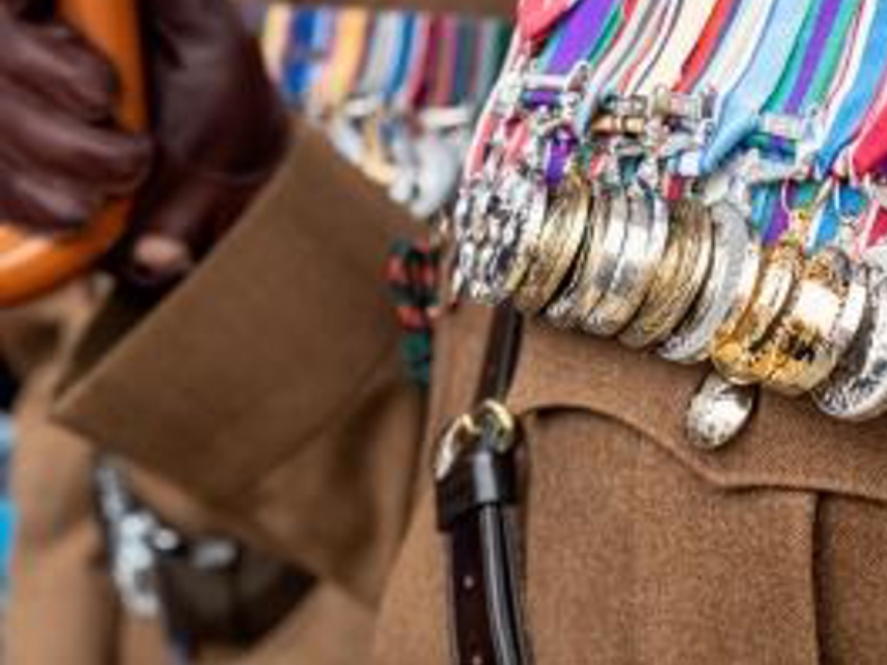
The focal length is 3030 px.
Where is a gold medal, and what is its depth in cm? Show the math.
Pixel: (759, 315)
Opposite edges: (726, 378), (799, 236)
Span in pixels = sqrt((799 - 726)^2 + (378 - 236)^2) = 160 px
Real span: about 3.4 cm
Distance = focal length * real span / span in pixels = 3030 * 3.4 / 160 = 64.4 cm
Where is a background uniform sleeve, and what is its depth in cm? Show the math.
Pixel: (272, 375)
Opposite edges: (281, 555), (295, 140)
Span in pixels = sqrt((295 - 281)^2 + (555 - 140)^2) = 415 px
Real span: about 13.1 cm
Distance = focal length * real span / span in pixels = 3030 * 13.1 / 415 = 95.6 cm
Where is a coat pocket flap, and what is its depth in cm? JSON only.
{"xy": [871, 455], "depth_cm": 64.9}
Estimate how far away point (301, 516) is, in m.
0.966
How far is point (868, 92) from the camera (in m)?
0.654
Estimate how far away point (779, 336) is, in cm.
64.3
